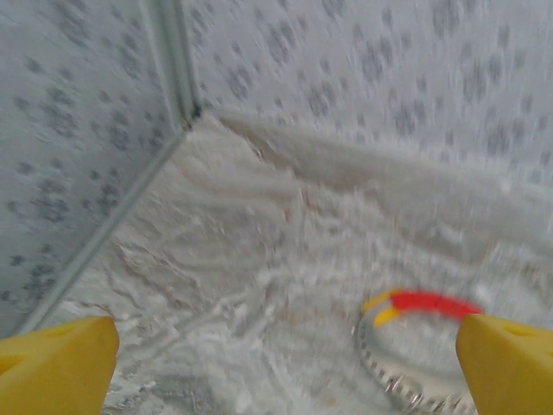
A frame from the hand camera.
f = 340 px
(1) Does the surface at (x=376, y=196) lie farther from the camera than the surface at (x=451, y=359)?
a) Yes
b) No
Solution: a
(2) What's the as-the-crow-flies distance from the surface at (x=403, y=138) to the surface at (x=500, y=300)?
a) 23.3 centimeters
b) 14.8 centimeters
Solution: a
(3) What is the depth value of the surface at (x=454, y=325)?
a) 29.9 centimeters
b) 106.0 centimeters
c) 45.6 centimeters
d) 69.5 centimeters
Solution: a
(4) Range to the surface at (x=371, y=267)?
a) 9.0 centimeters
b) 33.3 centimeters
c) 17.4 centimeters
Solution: b
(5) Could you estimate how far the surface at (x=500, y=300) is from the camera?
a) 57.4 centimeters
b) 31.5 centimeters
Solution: b
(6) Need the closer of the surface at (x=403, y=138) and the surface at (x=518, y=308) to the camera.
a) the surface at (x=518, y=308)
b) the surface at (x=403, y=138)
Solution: a
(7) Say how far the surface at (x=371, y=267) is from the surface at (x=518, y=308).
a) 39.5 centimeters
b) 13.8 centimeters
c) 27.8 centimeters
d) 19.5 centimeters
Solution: b
